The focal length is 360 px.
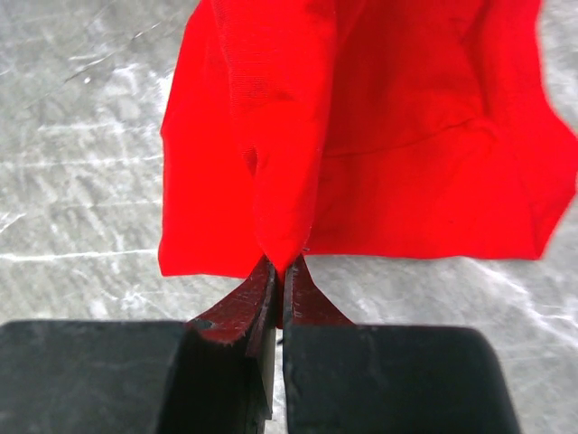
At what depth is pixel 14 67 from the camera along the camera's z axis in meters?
0.289

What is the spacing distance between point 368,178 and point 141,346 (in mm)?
220

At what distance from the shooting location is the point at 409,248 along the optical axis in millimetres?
244

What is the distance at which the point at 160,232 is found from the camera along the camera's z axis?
282mm

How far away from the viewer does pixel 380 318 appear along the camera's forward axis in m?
0.260

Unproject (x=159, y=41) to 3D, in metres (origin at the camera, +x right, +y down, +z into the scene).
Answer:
(-0.104, -0.132, 0.268)

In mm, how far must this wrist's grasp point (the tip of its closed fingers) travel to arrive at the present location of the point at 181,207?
109

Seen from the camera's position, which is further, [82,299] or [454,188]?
[82,299]

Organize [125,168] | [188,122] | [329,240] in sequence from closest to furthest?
[188,122], [329,240], [125,168]

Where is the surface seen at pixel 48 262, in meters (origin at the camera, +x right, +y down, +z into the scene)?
(-0.212, 0.041, 0.301)

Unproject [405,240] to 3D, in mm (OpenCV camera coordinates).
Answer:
(75, 18, 244)

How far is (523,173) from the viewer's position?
227 millimetres

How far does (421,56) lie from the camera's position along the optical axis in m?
0.228

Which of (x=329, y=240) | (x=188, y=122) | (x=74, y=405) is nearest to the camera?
(x=74, y=405)

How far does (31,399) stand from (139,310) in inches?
11.36

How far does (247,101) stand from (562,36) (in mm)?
227

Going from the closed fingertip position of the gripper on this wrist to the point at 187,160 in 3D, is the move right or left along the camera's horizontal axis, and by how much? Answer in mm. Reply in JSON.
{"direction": "left", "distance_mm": 64}

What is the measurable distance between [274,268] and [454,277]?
0.579 feet

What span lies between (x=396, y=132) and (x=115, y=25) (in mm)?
230

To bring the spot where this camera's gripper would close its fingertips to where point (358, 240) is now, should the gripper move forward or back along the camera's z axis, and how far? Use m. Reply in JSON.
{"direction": "forward", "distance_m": 0.097}

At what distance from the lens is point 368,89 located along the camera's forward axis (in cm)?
23.3

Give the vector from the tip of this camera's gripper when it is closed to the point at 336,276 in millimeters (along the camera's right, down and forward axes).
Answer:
(35, 26, 113)

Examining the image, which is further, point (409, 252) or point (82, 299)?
point (82, 299)

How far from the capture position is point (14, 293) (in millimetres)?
309

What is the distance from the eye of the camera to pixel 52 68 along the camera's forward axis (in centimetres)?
28.4

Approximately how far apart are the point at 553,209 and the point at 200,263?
0.233 m
